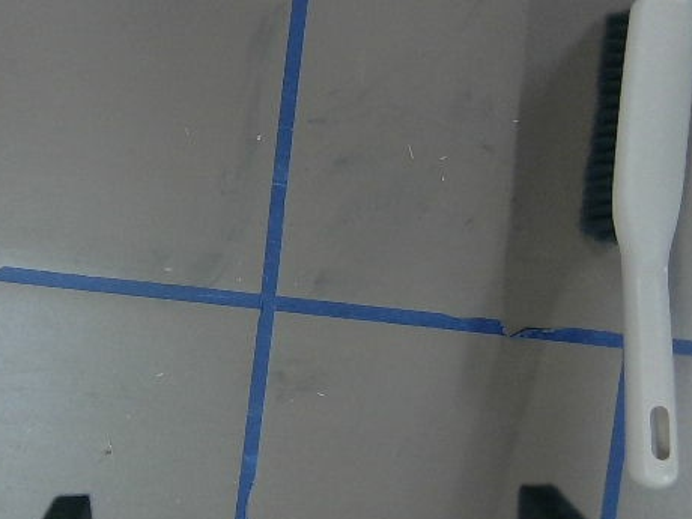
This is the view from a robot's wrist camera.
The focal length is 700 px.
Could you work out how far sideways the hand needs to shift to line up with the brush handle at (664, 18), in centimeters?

22.2 centimeters to the right

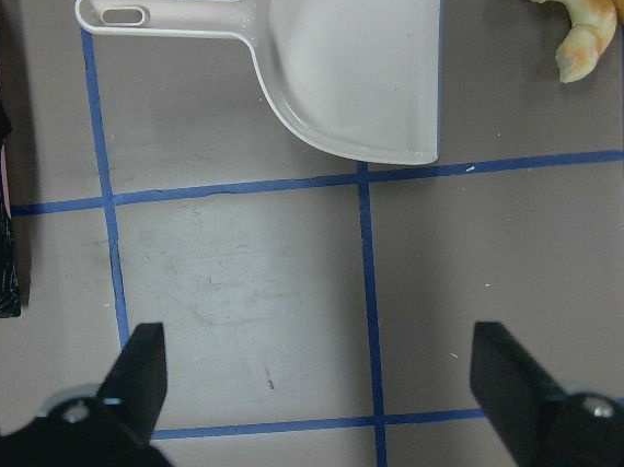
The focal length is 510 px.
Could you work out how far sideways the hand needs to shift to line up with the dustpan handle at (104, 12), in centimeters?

14.9 centimeters to the left

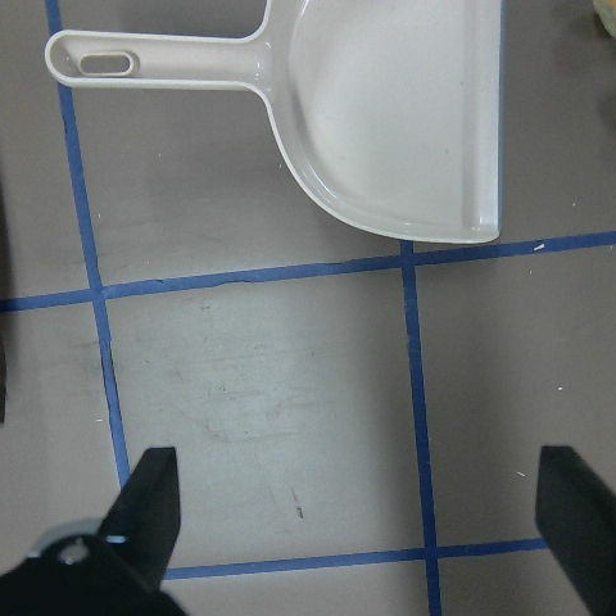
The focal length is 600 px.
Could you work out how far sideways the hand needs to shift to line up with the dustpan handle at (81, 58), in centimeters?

15.5 centimeters to the left

